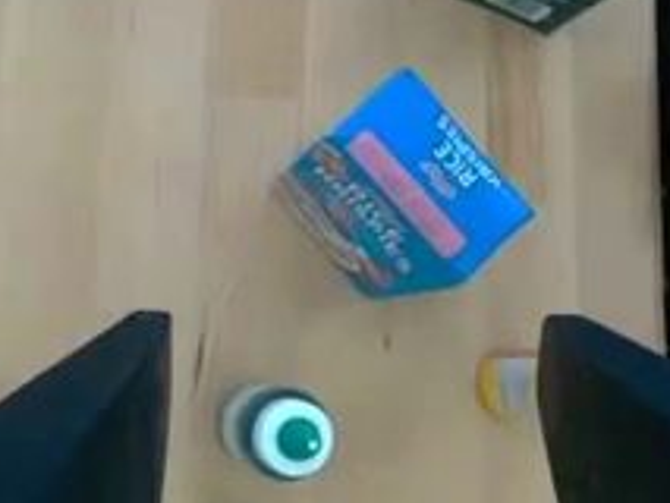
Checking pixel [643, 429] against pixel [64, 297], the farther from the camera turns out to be pixel [64, 297].
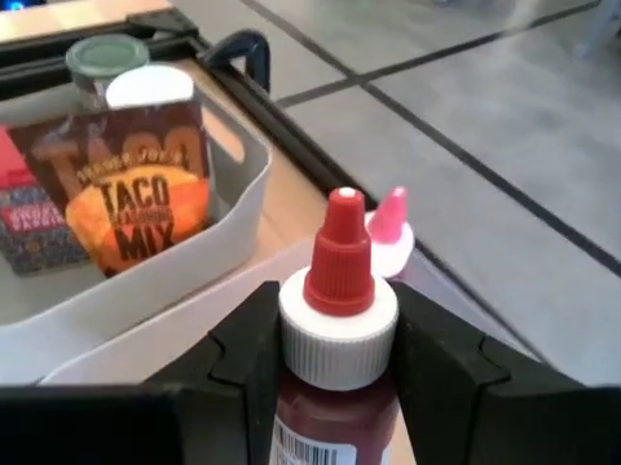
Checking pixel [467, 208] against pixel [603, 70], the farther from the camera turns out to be pixel [603, 70].
